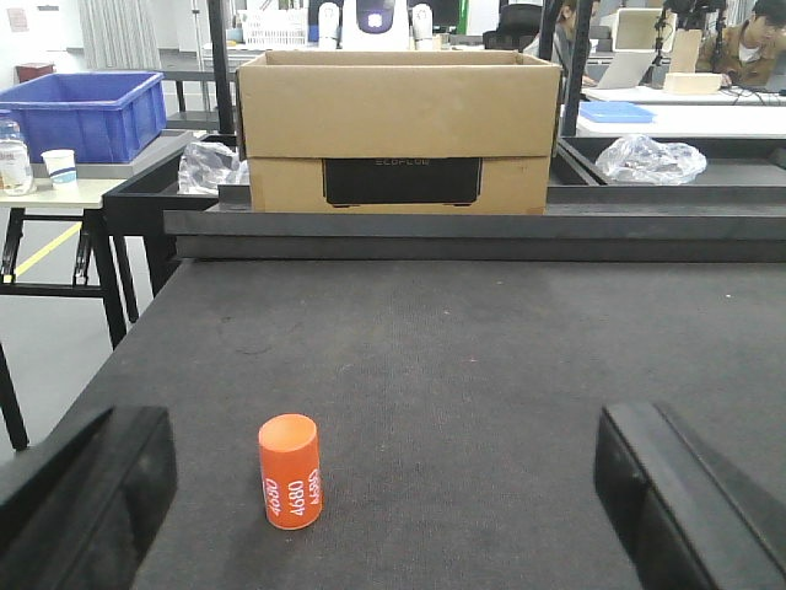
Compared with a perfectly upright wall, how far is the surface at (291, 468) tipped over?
2 degrees

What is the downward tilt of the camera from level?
26 degrees

